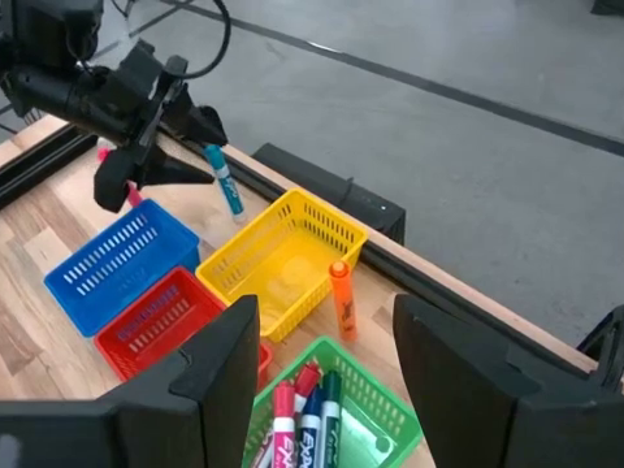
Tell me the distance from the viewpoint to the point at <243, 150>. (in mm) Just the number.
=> 1964
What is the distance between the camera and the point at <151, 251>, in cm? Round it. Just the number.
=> 53
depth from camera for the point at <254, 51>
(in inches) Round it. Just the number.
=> 98
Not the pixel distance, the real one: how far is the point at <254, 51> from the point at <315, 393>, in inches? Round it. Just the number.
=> 98
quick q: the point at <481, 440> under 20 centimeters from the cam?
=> yes
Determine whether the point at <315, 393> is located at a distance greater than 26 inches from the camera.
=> no
